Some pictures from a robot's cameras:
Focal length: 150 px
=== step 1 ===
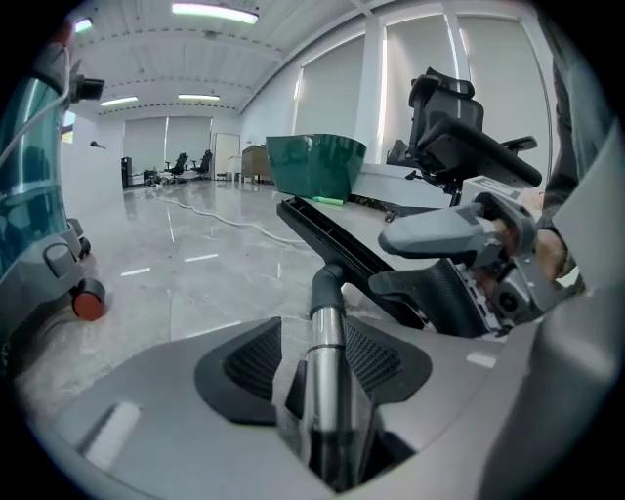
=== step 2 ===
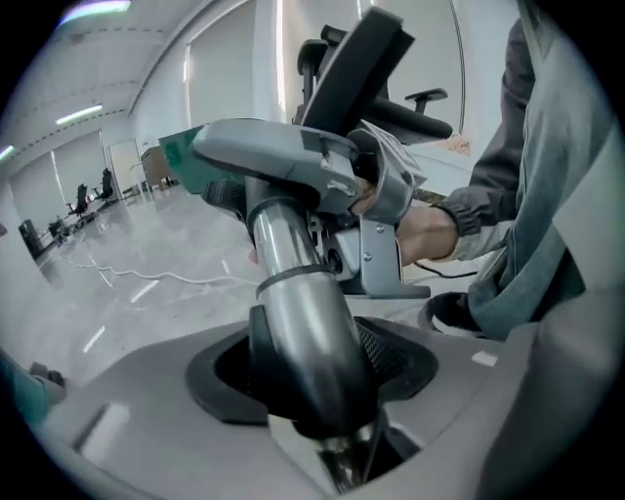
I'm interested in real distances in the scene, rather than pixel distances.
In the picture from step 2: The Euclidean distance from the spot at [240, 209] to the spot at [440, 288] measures 47.3cm.
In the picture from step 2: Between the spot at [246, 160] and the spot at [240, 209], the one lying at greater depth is the spot at [240, 209].
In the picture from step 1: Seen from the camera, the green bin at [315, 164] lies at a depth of 109.6cm.
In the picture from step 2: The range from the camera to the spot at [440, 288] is 30.9cm.
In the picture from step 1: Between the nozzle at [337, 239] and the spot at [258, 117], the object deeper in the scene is the spot at [258, 117].
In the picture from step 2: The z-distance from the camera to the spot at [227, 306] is 27.0cm.
